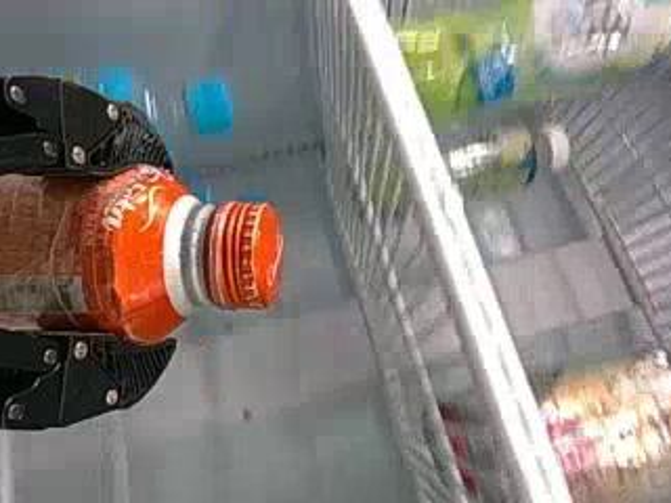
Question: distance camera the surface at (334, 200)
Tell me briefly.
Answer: I'd say 0.535 metres.

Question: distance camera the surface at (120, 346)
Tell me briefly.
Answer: I'd say 0.143 metres.

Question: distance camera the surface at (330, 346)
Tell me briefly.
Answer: I'd say 0.485 metres.

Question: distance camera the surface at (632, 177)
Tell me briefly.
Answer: I'd say 0.507 metres.

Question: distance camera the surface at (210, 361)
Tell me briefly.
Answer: I'd say 0.481 metres.

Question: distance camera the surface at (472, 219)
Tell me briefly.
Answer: I'd say 0.543 metres.

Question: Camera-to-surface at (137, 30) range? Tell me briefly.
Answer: 0.331 metres or so.

